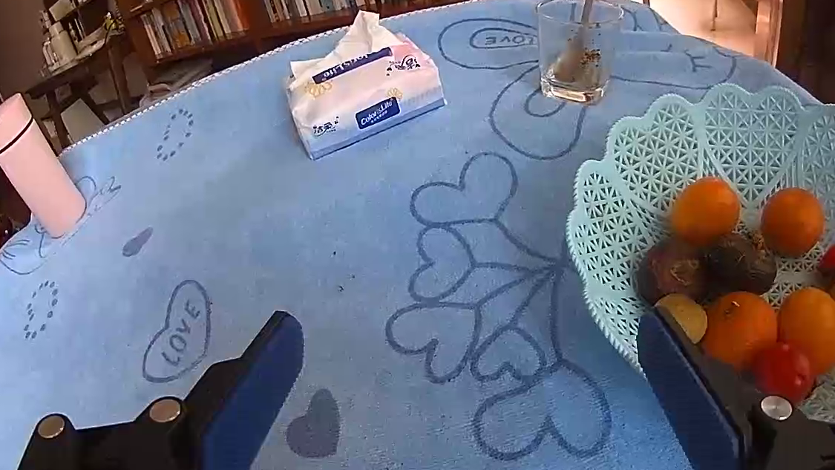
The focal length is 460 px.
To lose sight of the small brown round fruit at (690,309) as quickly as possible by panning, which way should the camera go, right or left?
left
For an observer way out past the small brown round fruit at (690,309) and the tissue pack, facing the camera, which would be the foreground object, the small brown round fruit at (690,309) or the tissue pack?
the tissue pack
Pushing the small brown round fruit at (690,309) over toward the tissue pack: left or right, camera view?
left
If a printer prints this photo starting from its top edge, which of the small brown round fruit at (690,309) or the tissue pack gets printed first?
the tissue pack
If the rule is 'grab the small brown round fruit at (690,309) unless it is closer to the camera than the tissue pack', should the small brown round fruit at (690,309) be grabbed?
no
